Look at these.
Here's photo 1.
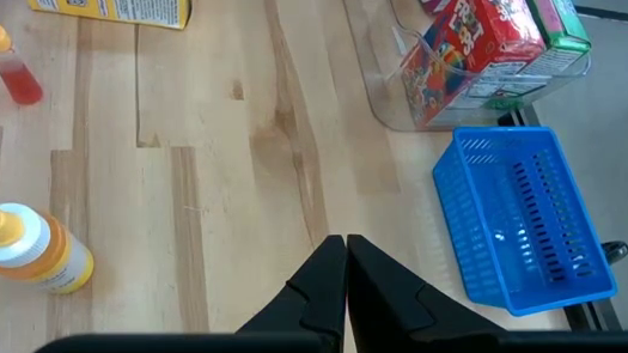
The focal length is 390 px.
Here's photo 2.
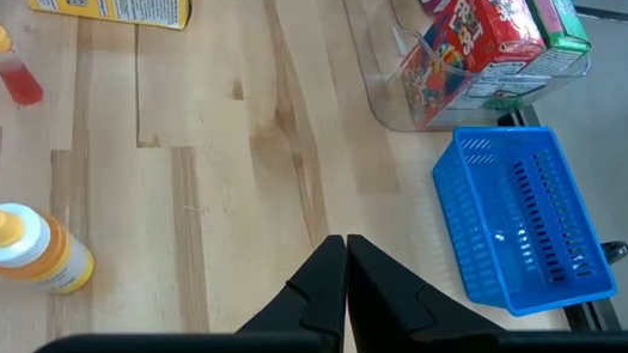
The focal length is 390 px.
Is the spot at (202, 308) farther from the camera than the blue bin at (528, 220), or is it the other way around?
blue bin at (528, 220)
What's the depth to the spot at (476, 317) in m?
0.06
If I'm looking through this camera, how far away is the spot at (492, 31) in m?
0.29
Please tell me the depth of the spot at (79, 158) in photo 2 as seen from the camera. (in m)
0.29
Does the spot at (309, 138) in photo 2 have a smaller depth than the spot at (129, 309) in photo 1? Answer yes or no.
no
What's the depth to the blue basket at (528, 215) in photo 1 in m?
0.37
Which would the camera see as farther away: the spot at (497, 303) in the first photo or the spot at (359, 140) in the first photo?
spot at (359, 140) in the first photo
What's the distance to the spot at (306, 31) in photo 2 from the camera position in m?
0.40
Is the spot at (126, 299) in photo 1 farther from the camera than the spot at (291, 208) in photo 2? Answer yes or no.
no
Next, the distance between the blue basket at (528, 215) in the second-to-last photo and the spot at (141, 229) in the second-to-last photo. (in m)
0.34
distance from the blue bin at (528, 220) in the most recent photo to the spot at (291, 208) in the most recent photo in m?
0.23
